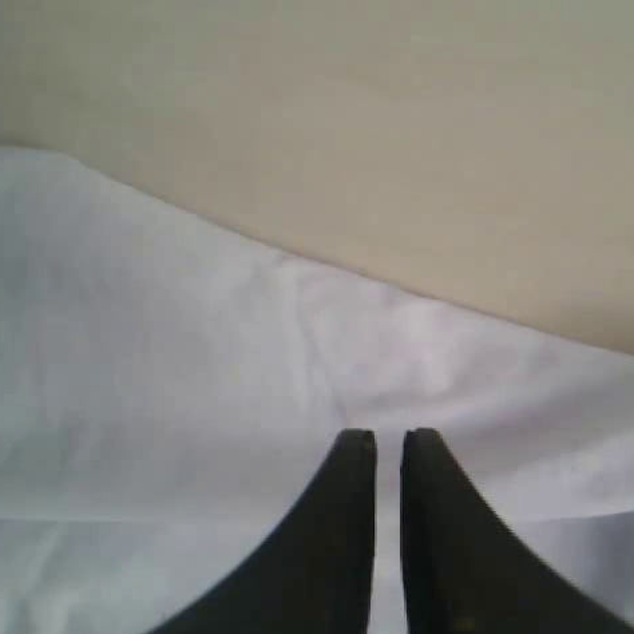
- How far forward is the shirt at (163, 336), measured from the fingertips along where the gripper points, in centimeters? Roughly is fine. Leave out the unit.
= 13
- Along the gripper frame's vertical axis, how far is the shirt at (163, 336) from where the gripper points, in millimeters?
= 29 down
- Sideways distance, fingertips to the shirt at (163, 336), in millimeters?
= 81 left
